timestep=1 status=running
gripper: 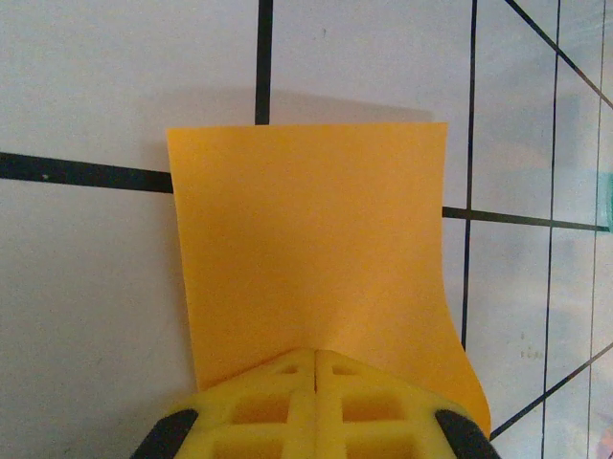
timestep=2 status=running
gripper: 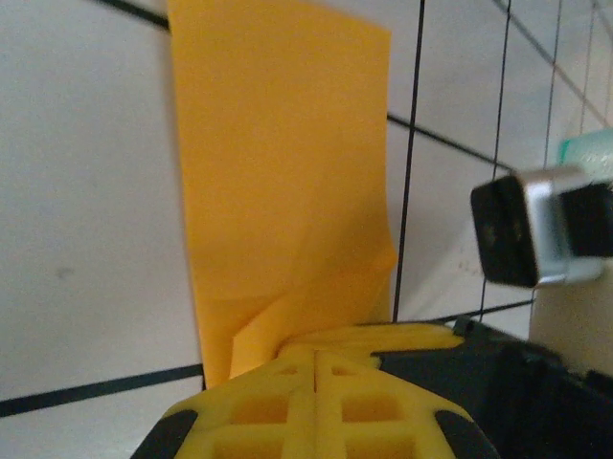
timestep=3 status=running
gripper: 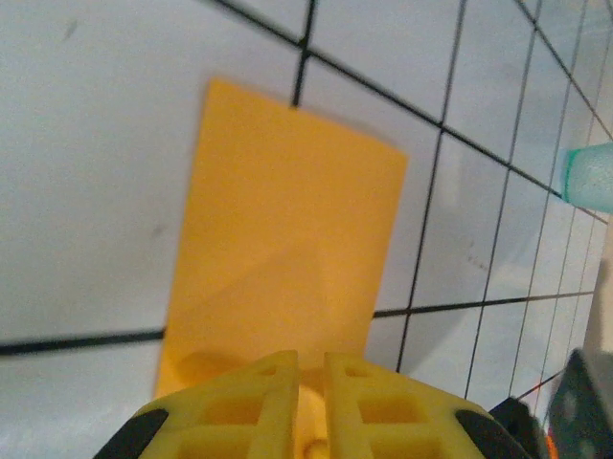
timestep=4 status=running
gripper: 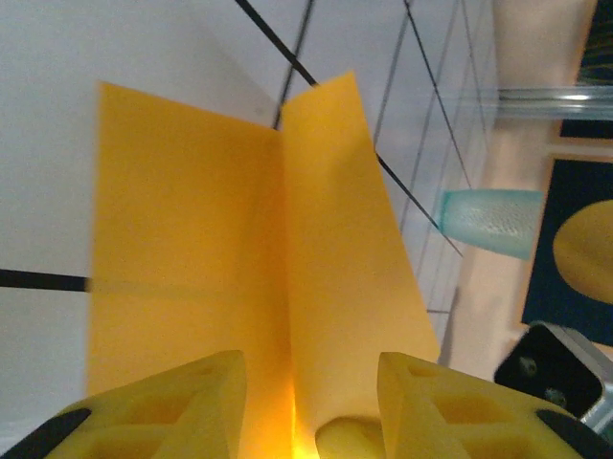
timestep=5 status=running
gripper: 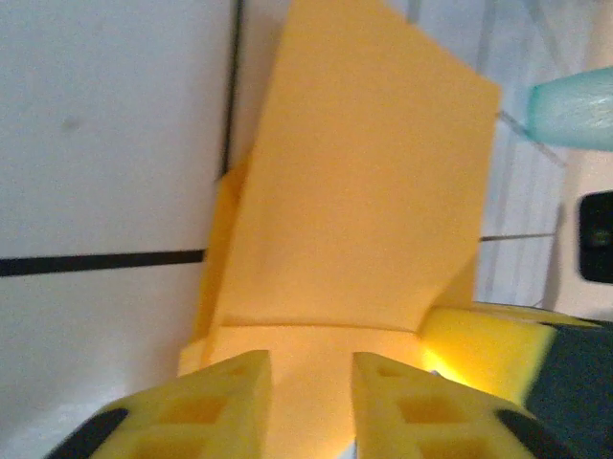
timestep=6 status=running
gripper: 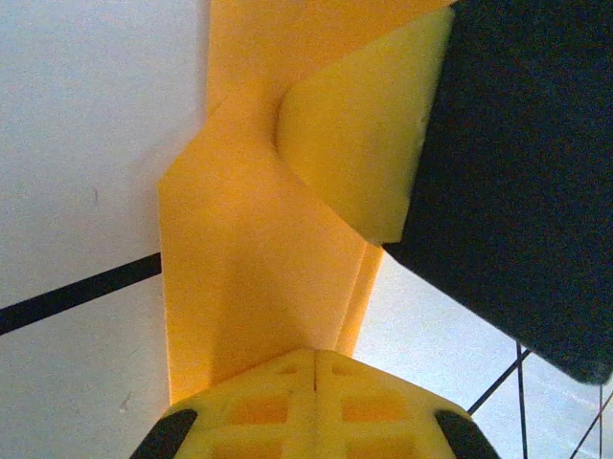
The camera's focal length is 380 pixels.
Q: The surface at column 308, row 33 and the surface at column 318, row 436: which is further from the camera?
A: The surface at column 308, row 33
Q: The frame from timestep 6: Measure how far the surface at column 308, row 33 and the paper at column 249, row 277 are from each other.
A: 55 mm
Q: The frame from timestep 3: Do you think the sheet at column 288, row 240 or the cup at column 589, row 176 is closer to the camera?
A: The sheet
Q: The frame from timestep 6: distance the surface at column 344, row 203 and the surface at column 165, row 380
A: 50 mm
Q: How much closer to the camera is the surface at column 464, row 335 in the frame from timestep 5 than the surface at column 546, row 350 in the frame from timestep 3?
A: 279 mm
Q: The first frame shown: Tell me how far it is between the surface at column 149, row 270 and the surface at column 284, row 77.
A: 54 mm
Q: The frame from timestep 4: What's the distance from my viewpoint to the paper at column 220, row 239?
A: 140 mm
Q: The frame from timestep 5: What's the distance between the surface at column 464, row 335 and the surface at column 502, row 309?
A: 35 mm
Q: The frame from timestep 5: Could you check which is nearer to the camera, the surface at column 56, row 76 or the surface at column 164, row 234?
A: The surface at column 56, row 76
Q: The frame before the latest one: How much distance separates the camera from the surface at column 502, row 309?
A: 155 mm
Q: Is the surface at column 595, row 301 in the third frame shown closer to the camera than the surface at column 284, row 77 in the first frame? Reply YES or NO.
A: NO
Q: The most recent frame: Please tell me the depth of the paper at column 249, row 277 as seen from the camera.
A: 83 mm
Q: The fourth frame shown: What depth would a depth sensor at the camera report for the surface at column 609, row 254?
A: 629 mm
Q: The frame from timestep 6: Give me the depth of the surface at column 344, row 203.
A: 64 mm
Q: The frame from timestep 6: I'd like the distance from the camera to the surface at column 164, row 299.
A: 73 mm
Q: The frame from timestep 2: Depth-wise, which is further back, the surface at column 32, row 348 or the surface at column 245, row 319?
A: The surface at column 245, row 319
